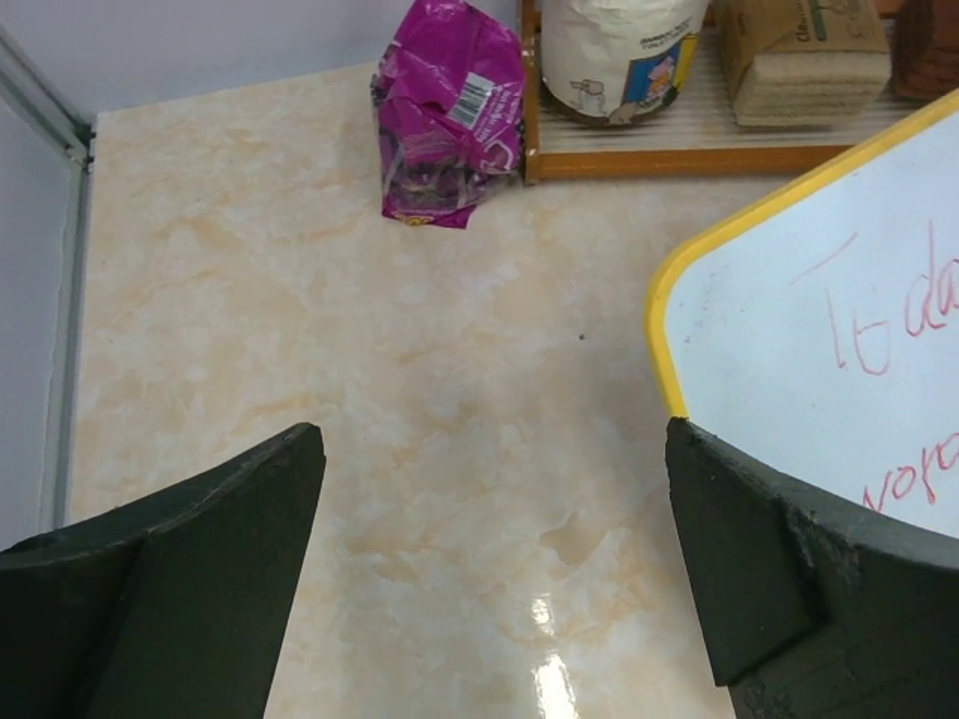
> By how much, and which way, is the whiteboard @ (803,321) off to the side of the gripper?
12 centimeters to the right
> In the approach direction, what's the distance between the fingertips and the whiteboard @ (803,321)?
about 7 centimeters
